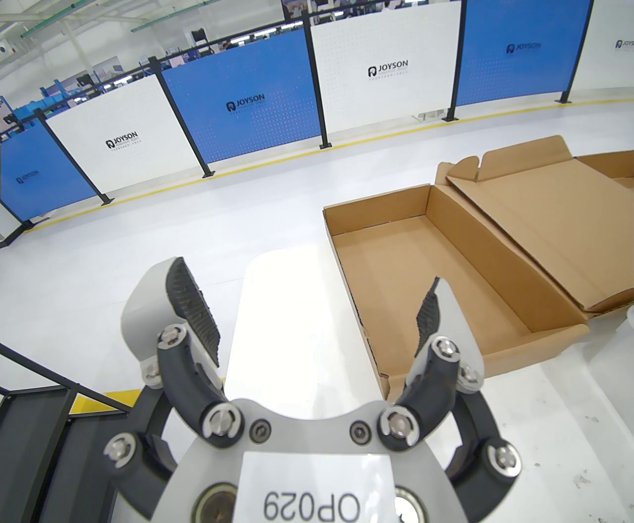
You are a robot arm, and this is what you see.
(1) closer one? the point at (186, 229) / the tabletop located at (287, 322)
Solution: the tabletop located at (287, 322)
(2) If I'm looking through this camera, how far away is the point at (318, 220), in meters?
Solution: 1.76 m
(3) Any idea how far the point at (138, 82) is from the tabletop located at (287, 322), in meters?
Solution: 3.07 m
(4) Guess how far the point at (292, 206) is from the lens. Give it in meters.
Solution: 1.96 m
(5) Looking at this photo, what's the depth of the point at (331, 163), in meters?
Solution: 2.38 m
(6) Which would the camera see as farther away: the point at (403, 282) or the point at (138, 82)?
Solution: the point at (138, 82)
